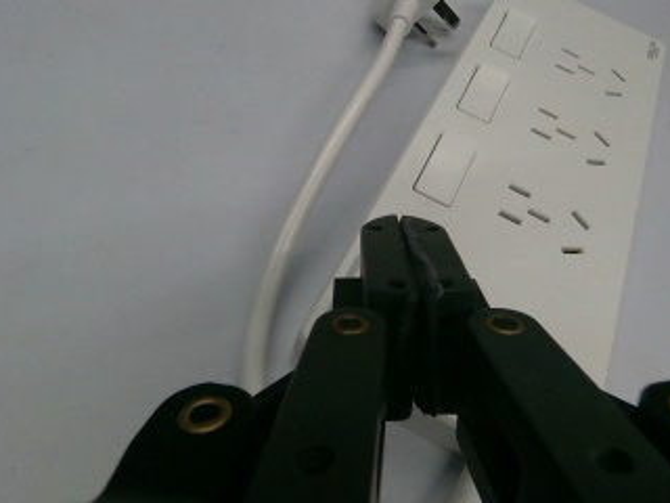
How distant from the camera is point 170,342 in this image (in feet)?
0.46

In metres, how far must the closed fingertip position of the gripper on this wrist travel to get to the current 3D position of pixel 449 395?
0.04

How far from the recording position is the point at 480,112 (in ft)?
0.55

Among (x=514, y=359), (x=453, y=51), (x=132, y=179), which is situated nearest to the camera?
(x=514, y=359)

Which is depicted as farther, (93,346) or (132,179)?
(132,179)

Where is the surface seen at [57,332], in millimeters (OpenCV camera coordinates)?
(-81, 24, 139)

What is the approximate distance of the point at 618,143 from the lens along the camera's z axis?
0.17 meters

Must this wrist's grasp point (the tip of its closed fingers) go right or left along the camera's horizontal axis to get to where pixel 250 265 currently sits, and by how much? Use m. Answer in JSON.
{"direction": "left", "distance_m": 0.047}

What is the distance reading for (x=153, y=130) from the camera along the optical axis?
177mm

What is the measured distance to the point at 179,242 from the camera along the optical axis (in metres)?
0.16

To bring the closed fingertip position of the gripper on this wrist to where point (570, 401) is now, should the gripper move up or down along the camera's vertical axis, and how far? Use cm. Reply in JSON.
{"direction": "down", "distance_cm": 1.8}

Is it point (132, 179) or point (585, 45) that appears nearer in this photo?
point (132, 179)

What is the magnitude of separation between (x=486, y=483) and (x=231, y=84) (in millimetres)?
175

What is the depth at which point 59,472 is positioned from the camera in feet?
0.40

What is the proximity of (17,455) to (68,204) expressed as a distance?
77 millimetres

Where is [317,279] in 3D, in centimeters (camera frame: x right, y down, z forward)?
(-0.6, 1.0, 15.7)

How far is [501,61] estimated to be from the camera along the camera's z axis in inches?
7.24

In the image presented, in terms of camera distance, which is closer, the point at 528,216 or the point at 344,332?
the point at 344,332

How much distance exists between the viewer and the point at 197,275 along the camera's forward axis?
0.15 m

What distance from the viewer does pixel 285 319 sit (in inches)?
5.88

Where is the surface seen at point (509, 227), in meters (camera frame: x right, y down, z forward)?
(0.058, -0.008, 0.146)

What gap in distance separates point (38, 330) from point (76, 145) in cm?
6.8

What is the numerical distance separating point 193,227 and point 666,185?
20.6 centimetres

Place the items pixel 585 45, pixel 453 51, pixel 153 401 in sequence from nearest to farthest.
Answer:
pixel 153 401 → pixel 585 45 → pixel 453 51

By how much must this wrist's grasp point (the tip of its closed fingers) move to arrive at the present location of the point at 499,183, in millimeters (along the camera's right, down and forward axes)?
(39, -26, 44)

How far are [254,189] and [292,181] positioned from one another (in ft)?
0.05

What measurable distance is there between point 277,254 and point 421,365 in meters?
0.07
